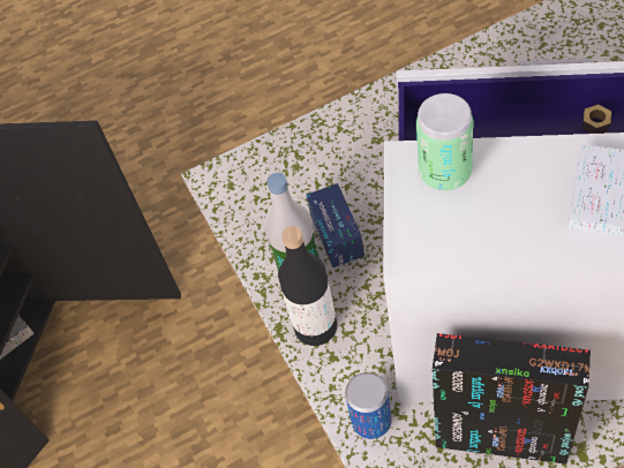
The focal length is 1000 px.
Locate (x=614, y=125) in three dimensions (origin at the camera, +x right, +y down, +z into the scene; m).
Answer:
(0.450, -0.162, 1.474)

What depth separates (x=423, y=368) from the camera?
1523 millimetres

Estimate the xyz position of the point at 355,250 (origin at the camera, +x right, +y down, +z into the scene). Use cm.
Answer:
(7.8, 3.0, 177.3)

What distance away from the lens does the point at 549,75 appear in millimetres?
1472

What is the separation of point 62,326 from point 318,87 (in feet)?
3.25

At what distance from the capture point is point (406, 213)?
134.2 cm

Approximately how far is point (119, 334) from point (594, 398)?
134.1cm

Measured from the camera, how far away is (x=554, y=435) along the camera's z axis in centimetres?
145.9

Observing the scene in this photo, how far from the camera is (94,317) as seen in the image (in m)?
2.59

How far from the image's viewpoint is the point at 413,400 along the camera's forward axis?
5.353 ft

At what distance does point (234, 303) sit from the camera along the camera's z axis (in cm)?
255.7

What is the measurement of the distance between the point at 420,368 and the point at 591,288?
332 mm

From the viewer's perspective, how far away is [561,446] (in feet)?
4.90

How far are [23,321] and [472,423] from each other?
1434mm
